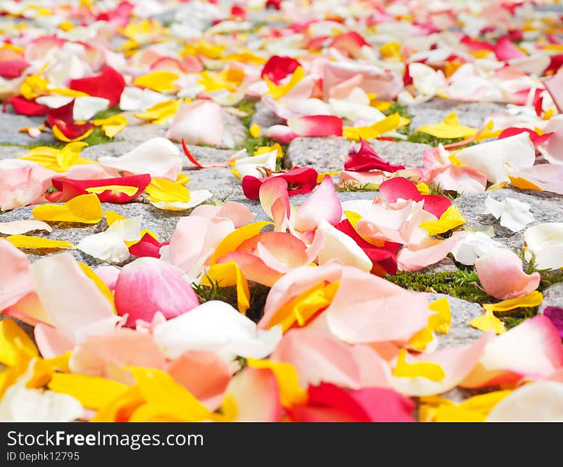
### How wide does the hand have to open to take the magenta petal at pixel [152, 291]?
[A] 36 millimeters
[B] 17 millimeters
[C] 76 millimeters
[A] 36 millimeters

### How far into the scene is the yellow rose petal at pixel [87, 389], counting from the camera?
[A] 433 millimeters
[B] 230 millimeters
[A] 433 millimeters

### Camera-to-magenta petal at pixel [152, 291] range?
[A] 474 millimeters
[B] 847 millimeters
[A] 474 millimeters

